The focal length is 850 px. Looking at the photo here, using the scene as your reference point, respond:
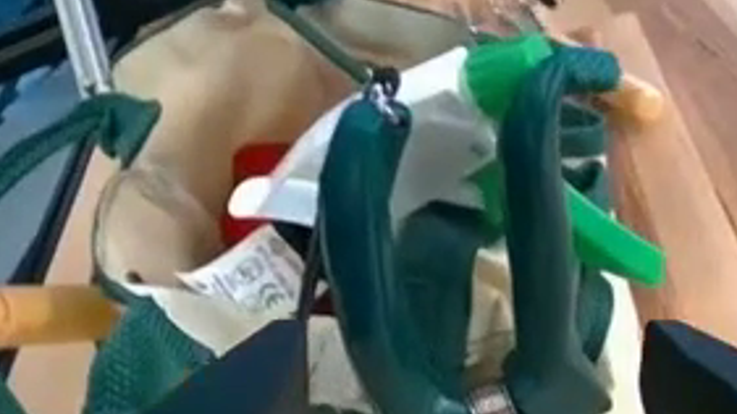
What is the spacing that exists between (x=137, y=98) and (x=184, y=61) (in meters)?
0.023

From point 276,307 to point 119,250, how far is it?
62 mm

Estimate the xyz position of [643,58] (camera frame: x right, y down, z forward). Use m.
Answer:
(0.139, -0.075, 0.420)

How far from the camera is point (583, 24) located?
462 millimetres

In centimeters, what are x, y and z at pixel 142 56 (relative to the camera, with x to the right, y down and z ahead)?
(-7.9, -5.3, 30.3)

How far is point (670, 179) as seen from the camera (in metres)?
0.360

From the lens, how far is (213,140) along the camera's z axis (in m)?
0.324

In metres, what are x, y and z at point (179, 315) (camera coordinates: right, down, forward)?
(-0.047, 0.028, 0.217)

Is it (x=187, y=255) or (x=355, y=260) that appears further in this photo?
(x=187, y=255)

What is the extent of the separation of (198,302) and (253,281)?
16 mm

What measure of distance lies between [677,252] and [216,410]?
0.288 m

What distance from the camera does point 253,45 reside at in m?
0.317

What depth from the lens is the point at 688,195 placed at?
1.147 feet

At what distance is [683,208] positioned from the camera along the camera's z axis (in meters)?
0.345

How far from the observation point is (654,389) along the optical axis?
3.90 inches

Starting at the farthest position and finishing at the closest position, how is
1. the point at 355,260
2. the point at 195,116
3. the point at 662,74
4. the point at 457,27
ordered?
the point at 662,74 > the point at 195,116 > the point at 457,27 > the point at 355,260

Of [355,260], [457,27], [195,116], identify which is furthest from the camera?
[195,116]

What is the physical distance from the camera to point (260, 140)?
338mm

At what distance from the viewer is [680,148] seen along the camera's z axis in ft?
1.209

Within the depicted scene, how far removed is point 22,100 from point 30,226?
111.11 inches

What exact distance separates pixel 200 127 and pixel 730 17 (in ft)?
0.888

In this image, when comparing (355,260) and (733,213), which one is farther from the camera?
(733,213)
